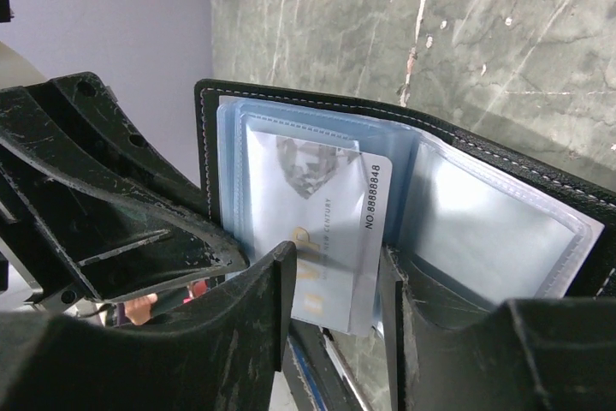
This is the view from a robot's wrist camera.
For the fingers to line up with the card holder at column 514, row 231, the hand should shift 5 cm right.
